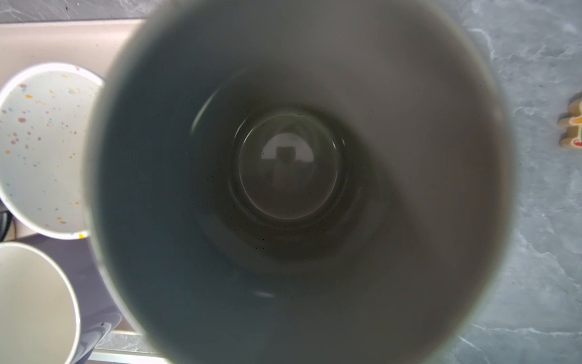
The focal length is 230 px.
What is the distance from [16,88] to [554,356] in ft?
1.43

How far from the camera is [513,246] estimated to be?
0.21 m

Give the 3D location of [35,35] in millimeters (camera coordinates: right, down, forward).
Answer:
(-246, -132, 205)

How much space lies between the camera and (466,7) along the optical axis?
189 millimetres

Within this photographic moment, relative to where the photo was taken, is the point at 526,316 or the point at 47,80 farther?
the point at 526,316

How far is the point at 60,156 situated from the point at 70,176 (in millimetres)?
14

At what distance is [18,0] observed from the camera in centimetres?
20.9

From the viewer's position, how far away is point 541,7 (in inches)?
7.35

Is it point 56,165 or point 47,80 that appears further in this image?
point 56,165

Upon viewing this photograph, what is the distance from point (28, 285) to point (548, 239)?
1.395 ft

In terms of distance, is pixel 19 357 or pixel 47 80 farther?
pixel 19 357

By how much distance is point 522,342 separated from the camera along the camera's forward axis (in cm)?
21.3

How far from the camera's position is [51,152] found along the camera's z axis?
0.484 ft

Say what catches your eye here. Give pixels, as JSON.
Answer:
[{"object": "tall grey mug", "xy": [284, 172]}]

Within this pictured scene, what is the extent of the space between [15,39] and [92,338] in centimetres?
27.1

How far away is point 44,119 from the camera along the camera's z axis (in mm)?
138

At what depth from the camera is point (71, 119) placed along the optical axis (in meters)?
0.15

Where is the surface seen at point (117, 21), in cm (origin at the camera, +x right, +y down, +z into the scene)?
(-16.3, -14.1, 20.3)
